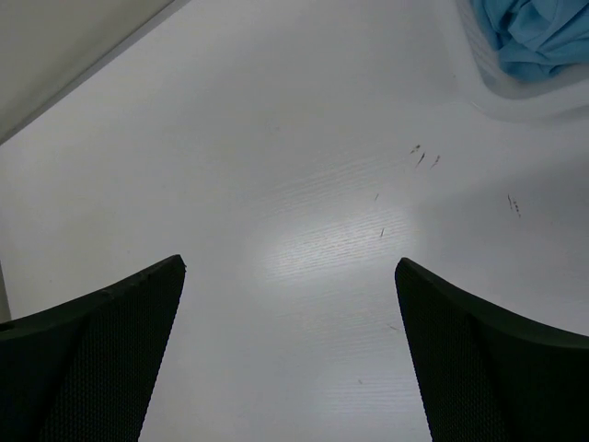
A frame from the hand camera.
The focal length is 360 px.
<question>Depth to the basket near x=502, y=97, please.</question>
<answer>Depth: 22.1 cm.</answer>
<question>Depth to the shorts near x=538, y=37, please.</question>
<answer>Depth: 24.8 cm.</answer>
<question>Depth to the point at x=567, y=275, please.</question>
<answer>Depth: 29.7 cm.</answer>
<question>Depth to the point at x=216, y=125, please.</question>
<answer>Depth: 45.1 cm.</answer>
